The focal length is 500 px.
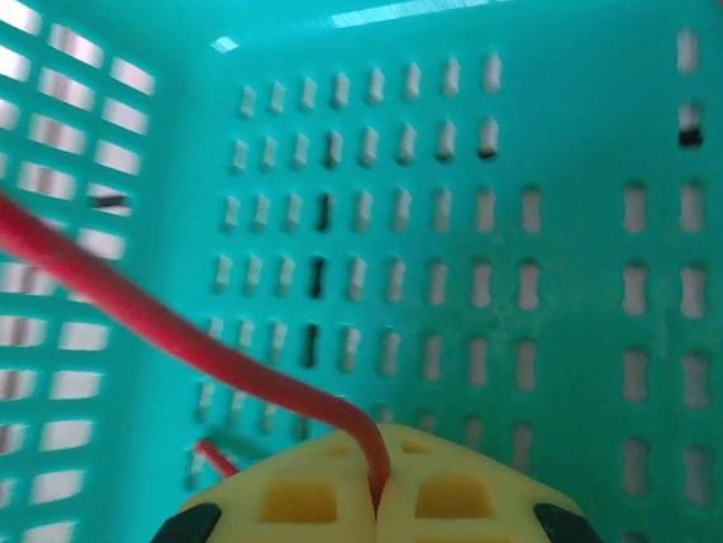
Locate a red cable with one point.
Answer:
(151,301)

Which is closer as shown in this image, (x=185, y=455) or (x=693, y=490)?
(x=693, y=490)

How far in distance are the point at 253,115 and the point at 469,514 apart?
11.2 centimetres

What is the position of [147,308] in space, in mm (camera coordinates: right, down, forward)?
(-19, 3, 45)

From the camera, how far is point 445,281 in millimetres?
108

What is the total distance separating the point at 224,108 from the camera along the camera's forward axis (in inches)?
5.63

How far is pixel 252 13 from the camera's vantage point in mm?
135

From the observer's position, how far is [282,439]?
11.9cm

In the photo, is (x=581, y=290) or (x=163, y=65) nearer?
(x=581, y=290)

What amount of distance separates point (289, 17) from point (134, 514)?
14.0cm

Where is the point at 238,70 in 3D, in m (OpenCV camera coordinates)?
(-0.035, -0.058, 0.144)

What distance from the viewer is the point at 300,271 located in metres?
0.123

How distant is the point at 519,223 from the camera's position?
0.340ft

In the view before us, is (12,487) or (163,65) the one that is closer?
(12,487)

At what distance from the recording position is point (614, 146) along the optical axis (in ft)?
0.325

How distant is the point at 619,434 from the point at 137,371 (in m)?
0.122

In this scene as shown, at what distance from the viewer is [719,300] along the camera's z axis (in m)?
0.087

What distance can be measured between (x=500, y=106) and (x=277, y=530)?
9.4 cm
